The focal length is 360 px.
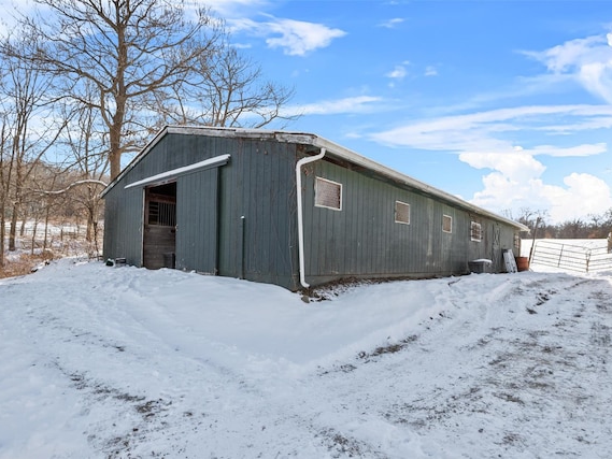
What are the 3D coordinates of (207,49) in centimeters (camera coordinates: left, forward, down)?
(441, 1606, -800)

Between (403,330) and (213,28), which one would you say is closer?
(403,330)

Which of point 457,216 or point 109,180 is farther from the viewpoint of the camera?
point 109,180

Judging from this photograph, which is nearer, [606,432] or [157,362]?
[606,432]

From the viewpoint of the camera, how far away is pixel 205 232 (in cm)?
748

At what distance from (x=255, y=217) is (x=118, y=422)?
14.8ft

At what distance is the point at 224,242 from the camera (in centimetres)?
708

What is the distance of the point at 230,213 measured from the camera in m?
7.01

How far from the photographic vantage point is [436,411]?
103 inches

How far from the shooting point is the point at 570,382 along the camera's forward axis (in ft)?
10.5

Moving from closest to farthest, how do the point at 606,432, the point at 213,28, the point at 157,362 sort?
the point at 606,432, the point at 157,362, the point at 213,28

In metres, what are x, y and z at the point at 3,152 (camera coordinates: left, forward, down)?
(12.78, 15.23, -3.28)

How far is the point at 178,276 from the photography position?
679cm

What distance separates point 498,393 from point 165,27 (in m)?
17.3

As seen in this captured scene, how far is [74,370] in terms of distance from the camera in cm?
310

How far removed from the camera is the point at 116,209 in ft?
37.9

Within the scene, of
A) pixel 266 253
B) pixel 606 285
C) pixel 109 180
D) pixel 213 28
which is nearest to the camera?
pixel 266 253

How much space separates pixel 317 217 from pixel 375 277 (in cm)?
260

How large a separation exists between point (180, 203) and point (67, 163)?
38.7 ft

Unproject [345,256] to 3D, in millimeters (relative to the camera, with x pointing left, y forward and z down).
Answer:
(-807, 7302, 543)

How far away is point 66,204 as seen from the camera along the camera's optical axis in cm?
1848

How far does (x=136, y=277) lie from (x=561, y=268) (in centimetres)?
2368

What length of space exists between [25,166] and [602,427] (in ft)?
68.3
